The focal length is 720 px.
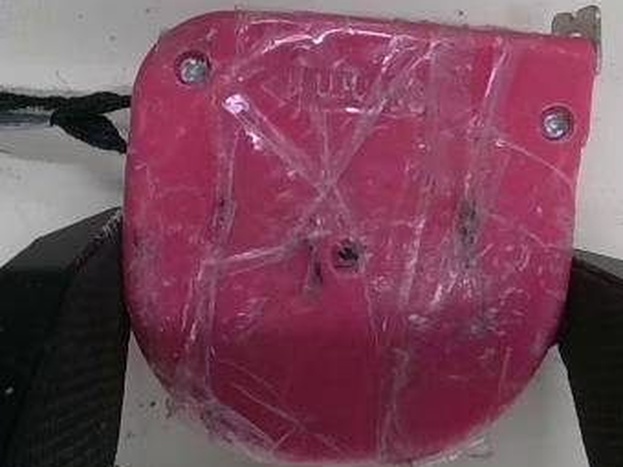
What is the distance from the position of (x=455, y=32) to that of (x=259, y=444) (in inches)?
2.23

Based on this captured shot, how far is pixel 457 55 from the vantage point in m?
0.09

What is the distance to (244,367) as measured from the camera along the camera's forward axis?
0.09m

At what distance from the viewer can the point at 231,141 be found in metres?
0.09

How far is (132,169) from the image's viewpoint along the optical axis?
87mm

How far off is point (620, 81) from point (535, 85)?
2.7 cm

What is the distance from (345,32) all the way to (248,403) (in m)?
0.05

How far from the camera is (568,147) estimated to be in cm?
9.0

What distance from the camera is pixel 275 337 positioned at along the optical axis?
8.7cm

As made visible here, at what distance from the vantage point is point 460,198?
0.09 m

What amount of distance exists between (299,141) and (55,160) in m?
0.04

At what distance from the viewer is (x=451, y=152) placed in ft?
0.29

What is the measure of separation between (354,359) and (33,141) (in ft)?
0.18

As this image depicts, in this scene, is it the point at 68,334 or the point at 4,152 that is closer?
the point at 68,334

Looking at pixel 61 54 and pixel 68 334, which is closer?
pixel 68 334

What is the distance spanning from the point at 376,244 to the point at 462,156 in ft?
0.05

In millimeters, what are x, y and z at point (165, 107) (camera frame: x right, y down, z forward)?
(-18, -15, 86)

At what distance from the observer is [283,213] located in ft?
0.28

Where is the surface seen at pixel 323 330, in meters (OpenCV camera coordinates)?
(0.001, 0.012, 0.087)

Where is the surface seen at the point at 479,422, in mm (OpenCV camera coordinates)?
(21, 24, 92)
